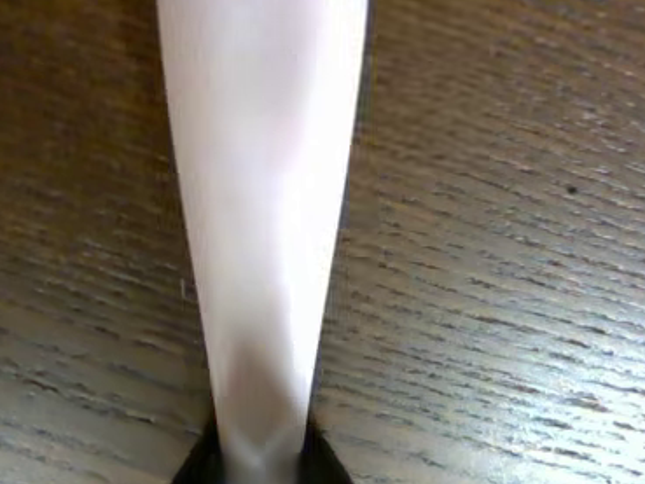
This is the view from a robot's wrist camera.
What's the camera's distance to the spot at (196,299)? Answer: roughly 8.1 centimeters
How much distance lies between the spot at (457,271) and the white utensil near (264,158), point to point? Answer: roughly 3.3 centimeters
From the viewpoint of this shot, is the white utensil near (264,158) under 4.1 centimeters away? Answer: nope
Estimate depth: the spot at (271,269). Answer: roughly 7.4 centimeters
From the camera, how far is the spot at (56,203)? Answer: roughly 7.3 centimeters
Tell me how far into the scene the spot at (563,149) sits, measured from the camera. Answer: roughly 7.6 centimeters
